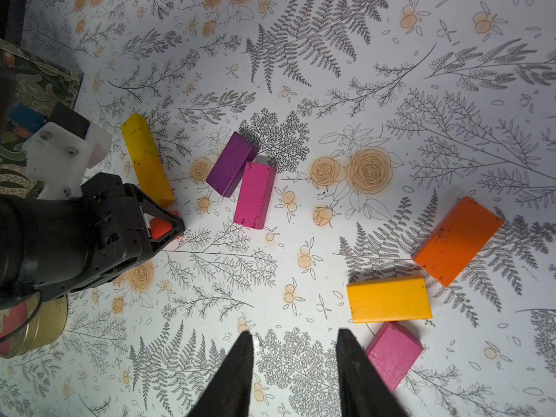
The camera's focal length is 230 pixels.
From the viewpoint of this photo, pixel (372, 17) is 22 centimetres away.
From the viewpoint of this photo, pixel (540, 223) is 16 centimetres away.
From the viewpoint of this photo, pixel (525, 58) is 17 centimetres away.
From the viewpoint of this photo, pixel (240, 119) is 27 centimetres away.
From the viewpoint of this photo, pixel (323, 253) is 22 centimetres away.
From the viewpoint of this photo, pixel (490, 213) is 16 centimetres away.
